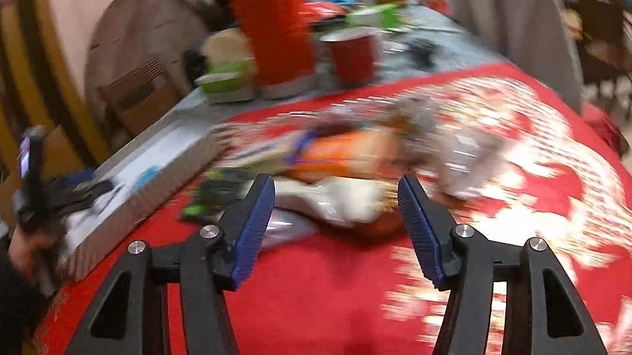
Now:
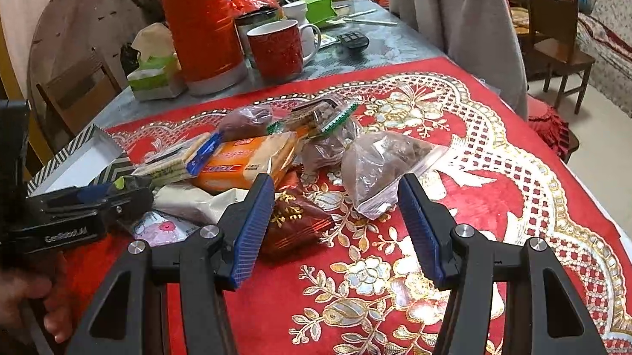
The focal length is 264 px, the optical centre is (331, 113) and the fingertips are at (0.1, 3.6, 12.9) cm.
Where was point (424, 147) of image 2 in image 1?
[500, 141]
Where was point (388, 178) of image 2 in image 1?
[475, 169]
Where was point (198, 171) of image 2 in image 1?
[294, 163]
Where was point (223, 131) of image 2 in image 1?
[315, 128]
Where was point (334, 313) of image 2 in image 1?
[424, 289]
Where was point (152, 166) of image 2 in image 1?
[243, 161]
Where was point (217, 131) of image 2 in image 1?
[308, 129]
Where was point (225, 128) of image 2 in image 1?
[317, 126]
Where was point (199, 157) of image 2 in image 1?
[293, 151]
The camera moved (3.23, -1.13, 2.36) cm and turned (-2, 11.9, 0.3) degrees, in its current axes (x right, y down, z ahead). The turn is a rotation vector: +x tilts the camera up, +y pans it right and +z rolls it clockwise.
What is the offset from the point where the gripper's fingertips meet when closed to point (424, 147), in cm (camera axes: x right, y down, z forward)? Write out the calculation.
In image 1: (500, 141)
Lens distortion: too large to triangulate
Estimated depth ≈ 20.8 cm
Right of the camera ≈ 7.7 cm
Down from the camera ≈ 2.9 cm
From the fingertips = (right, down, depth) − fingertips = (7.7, 2.9, 20.8) − (0.1, 3.6, 12.9) = (7.6, -0.7, 7.9) cm
If I closed now, would that point be between the fingertips? no
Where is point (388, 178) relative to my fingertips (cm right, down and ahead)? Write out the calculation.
In image 1: (475, 169)
Lens distortion: too large to triangulate
Estimated depth ≈ 18.1 cm
Right of the camera ≈ 4.1 cm
Down from the camera ≈ 4.7 cm
From the fingertips = (right, down, depth) − fingertips = (4.1, 4.7, 18.1) − (0.1, 3.6, 12.9) = (4.0, 1.1, 5.2) cm
If I closed now, would that point be between the fingertips? no
